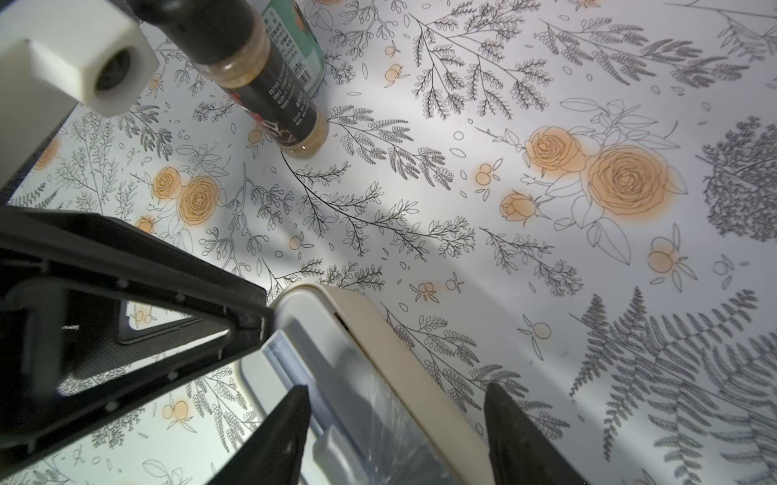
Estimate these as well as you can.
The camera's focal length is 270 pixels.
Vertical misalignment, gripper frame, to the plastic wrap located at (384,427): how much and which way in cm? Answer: Down 0.9 cm
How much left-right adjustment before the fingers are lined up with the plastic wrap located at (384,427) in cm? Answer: Left 0.3 cm
